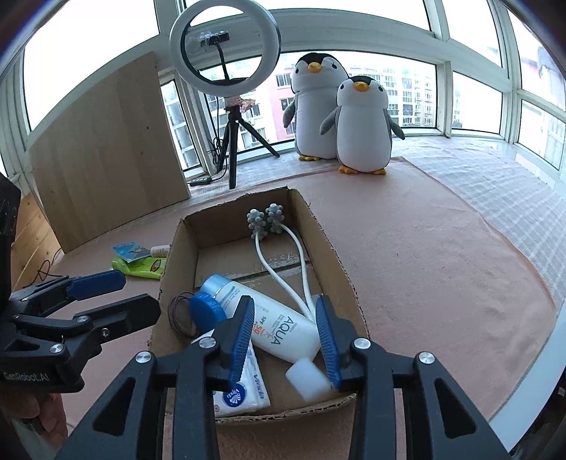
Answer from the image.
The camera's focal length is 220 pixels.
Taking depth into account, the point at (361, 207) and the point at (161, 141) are 46cm apart.
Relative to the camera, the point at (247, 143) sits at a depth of 60cm.
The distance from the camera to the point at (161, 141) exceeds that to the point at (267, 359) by 22cm.
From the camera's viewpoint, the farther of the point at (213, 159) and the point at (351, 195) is the point at (213, 159).
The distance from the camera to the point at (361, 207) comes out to 35cm.
